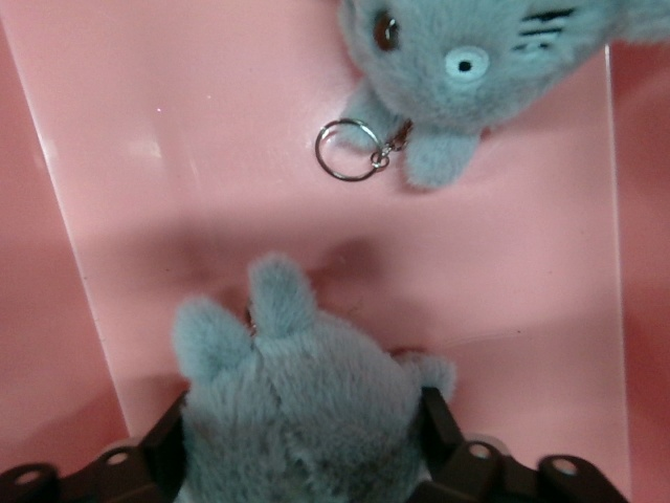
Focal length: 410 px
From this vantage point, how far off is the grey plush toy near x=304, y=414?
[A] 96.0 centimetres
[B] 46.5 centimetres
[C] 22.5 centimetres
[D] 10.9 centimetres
[D] 10.9 centimetres
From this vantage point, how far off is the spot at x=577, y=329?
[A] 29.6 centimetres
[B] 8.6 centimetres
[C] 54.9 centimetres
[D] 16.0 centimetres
[D] 16.0 centimetres
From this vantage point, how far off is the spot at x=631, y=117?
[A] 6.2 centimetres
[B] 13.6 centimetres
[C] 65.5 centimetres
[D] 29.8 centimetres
[B] 13.6 centimetres
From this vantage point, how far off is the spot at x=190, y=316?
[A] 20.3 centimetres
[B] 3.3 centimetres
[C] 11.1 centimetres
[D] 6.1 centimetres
[C] 11.1 centimetres
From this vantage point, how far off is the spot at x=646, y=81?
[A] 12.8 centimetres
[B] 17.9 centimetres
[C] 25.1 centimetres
[A] 12.8 centimetres
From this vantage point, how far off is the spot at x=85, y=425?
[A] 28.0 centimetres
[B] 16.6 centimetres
[B] 16.6 centimetres
